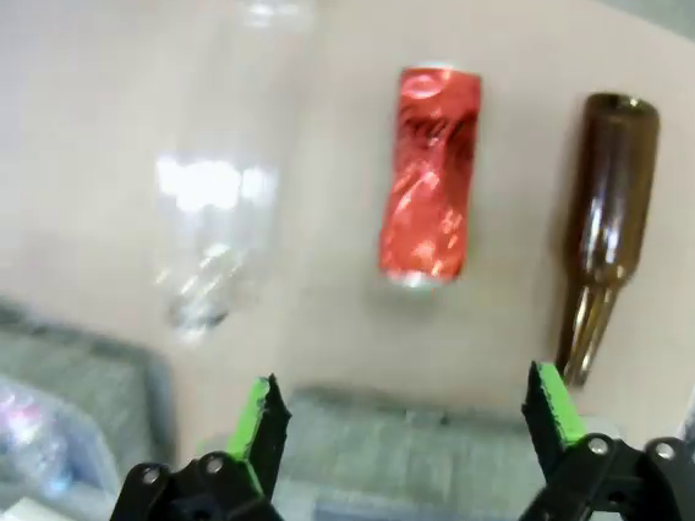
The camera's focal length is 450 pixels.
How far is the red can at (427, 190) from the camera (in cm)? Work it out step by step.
Real size ≈ 13.0 cm
Opposite edges: (419, 282), (440, 68)
Size in the image = sqrt((440 - 419)^2 + (282 - 68)^2) = 215 px
Depth = focal length * real size / size in the image = 450 * 13.0 / 215 = 27.2 cm
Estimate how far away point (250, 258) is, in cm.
30.4
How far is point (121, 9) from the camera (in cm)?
27.1
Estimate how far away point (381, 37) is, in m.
0.260
